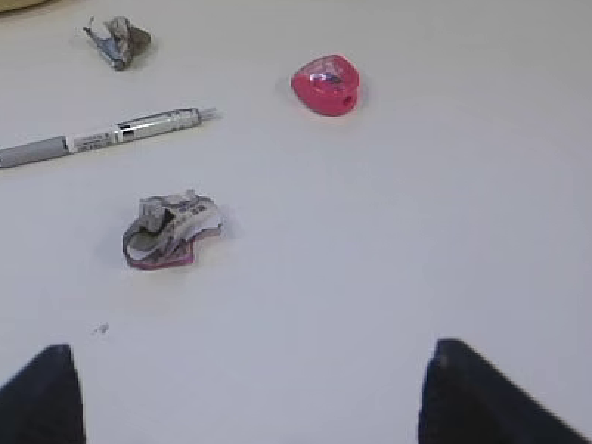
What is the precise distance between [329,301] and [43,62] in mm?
270

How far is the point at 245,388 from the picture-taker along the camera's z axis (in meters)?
0.35

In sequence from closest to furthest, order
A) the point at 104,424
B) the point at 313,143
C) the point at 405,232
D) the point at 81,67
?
the point at 104,424 → the point at 405,232 → the point at 313,143 → the point at 81,67

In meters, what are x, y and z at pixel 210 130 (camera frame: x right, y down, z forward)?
(-0.054, -0.058, 0.454)

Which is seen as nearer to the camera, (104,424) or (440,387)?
(440,387)

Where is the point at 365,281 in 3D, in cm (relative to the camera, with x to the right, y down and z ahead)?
(3.7, 3.1, 38.8)

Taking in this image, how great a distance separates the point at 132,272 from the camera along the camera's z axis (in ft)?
1.28

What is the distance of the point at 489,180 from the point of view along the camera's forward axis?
43.1 centimetres

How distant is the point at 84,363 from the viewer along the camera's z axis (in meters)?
0.36

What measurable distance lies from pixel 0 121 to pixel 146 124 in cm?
9.9

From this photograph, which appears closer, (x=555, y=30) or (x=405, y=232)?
(x=405, y=232)

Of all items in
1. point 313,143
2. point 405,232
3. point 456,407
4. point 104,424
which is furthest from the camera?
point 313,143

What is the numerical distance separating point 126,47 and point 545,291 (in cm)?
30.2

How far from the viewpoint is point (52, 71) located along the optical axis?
1.595ft

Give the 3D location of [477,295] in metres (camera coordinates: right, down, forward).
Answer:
(0.094, 0.038, 0.383)

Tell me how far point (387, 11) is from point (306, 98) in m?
0.11

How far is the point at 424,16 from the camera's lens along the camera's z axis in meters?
0.52

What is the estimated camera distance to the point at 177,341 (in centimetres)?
36.6

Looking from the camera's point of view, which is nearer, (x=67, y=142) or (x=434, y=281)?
(x=434, y=281)

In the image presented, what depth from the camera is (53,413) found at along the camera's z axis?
0.330 feet

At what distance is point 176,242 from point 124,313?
4.6cm

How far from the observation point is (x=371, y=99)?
47.1 centimetres

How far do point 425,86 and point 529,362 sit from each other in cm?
19.8
